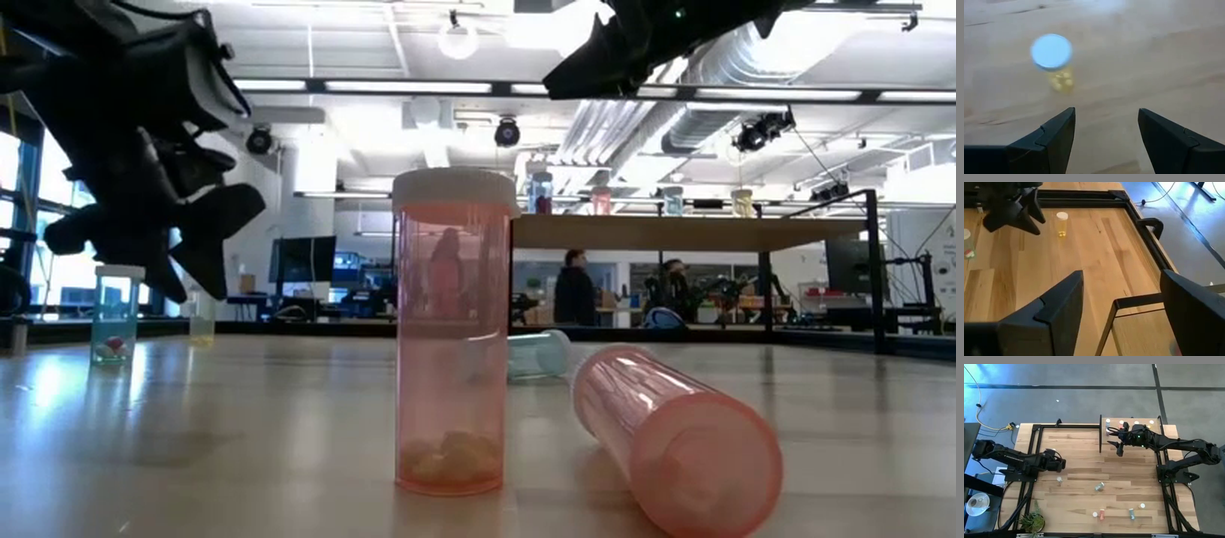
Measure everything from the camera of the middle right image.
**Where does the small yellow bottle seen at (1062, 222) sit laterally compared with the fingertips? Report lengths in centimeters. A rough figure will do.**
left: 12

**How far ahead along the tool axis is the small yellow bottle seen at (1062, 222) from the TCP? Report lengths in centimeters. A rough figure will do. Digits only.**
39

